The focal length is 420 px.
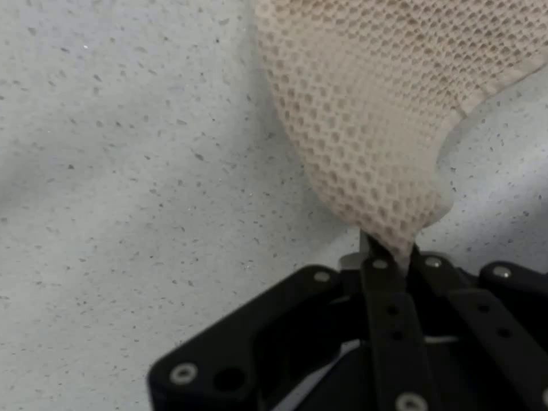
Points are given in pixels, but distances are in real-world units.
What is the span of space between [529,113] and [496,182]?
43mm

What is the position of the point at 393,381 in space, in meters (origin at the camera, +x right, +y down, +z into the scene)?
(0.021, 0.031, 0.073)

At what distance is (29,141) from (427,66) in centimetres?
18.8

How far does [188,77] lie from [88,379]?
223 millimetres

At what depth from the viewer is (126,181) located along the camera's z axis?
220mm

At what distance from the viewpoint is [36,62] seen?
18.8cm

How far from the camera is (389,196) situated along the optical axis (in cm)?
14.7

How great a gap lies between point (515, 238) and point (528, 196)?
0.105 ft

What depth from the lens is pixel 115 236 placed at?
0.24 meters

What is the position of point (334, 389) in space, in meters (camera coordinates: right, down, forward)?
(0.012, 0.036, 0.082)

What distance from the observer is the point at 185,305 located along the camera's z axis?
0.880ft

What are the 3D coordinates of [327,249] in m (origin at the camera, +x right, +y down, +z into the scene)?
(0.033, 0.027, 0.252)

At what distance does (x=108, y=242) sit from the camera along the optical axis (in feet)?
0.79

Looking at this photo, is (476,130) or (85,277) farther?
(85,277)

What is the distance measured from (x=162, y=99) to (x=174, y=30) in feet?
0.10

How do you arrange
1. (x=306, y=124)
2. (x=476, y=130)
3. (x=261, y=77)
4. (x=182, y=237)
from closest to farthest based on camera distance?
(x=306, y=124), (x=261, y=77), (x=476, y=130), (x=182, y=237)

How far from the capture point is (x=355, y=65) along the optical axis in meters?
0.17

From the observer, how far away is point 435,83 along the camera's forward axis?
183 millimetres

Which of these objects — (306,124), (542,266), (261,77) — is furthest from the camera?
(542,266)

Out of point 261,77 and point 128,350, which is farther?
point 128,350

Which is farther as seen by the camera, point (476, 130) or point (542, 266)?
point (542, 266)

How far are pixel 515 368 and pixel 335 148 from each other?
9.8 centimetres

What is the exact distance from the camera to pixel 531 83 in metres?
0.20
